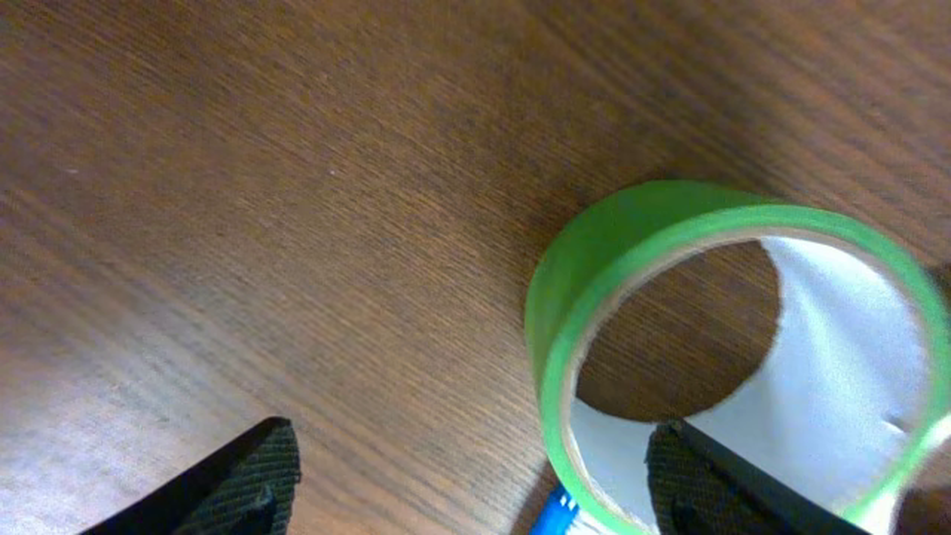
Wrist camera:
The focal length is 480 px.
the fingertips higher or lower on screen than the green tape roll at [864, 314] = lower
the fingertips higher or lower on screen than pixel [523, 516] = higher
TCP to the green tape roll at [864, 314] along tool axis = 26mm
